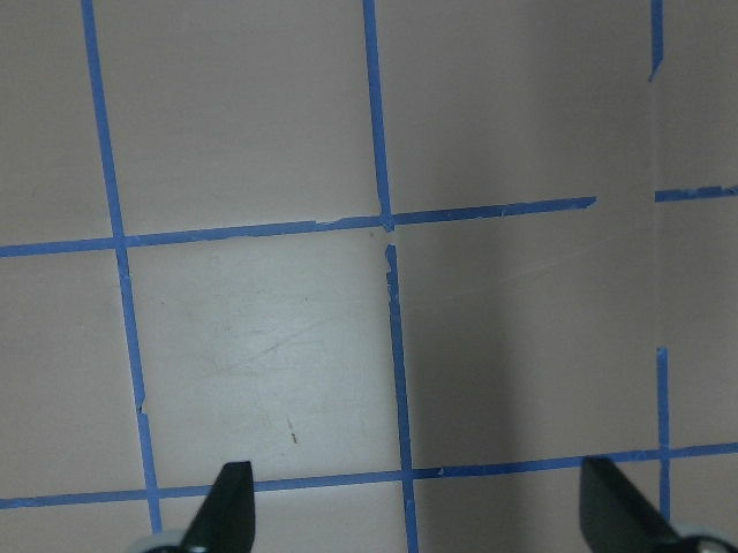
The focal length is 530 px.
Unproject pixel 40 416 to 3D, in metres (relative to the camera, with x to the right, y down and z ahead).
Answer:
(-0.306, 0.127, 0.492)

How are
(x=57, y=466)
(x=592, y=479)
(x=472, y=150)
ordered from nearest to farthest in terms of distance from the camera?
1. (x=592, y=479)
2. (x=472, y=150)
3. (x=57, y=466)

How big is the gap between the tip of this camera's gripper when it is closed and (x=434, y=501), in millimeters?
377

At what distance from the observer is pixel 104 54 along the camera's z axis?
1.491ft

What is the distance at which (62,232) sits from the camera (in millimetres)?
473

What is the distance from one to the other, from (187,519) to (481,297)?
1.133ft

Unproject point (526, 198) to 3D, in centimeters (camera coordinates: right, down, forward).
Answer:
(13.5, -7.0, 46.9)

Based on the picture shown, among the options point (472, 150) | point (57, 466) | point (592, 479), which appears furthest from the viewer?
point (57, 466)

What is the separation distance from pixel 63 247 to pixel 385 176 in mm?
292

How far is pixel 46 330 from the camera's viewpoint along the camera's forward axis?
0.483 meters

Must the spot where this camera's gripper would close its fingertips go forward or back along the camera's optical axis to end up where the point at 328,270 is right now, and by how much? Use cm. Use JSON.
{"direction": "forward", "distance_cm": 31.7}

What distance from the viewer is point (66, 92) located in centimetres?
45.8

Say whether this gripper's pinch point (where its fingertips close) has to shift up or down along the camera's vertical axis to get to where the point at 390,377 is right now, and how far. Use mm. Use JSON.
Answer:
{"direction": "down", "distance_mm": 33}

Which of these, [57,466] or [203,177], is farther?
[57,466]

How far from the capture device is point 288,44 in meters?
0.454

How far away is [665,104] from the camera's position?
458 millimetres

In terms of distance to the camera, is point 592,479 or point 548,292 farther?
point 548,292

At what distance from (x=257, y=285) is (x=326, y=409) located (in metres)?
0.131

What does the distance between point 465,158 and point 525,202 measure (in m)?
0.065

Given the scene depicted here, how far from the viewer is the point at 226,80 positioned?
0.457 m

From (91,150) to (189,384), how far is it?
224 mm

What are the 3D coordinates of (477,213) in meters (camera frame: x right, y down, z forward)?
(0.093, -0.057, 0.471)

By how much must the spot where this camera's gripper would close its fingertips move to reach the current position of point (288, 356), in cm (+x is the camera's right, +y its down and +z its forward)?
(-8.8, 1.3, 32.6)

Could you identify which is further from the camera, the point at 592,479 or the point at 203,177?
the point at 203,177

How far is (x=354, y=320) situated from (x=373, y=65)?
223 millimetres

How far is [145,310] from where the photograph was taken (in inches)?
18.95

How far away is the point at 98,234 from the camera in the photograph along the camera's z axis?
0.473 m
